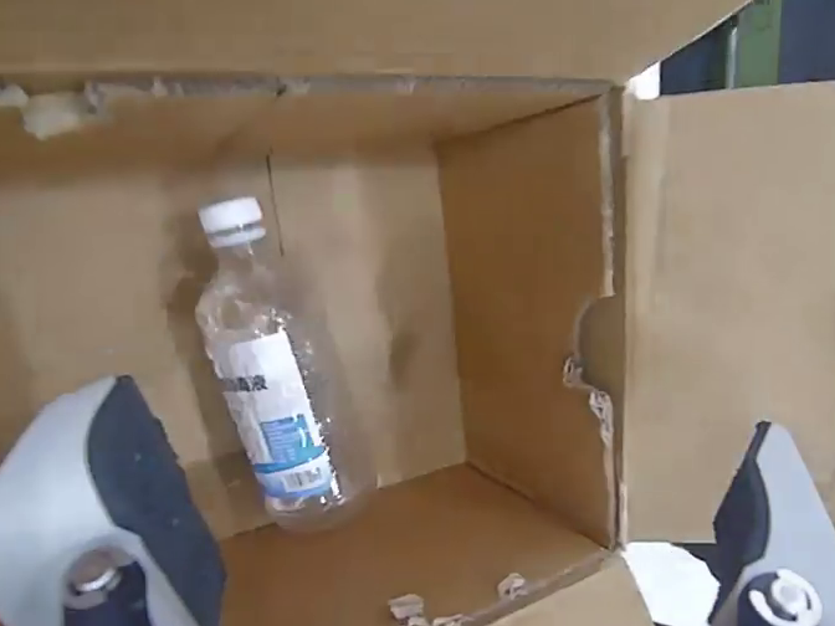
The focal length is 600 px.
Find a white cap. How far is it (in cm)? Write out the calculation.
Location: (232, 221)
Edges: (203, 227), (261, 215)
Size in the image = √((261 − 203)² + (227 − 215)²) = 59 px
Actual size ≈ 2.9 cm
Distance = focal length × actual size / size in the image = 600 × 2.9 / 59 = 29.5 cm
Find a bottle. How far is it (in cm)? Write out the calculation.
Location: (271, 358)
Edges: (214, 203), (334, 522)
Size in the image = √((334 − 214)² + (522 − 203)²) = 341 px
Actual size ≈ 18.3 cm
Distance = focal length × actual size / size in the image = 600 × 18.3 / 341 = 32.2 cm
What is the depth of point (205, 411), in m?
0.346
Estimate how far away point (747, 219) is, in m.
0.266
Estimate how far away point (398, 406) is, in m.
0.409
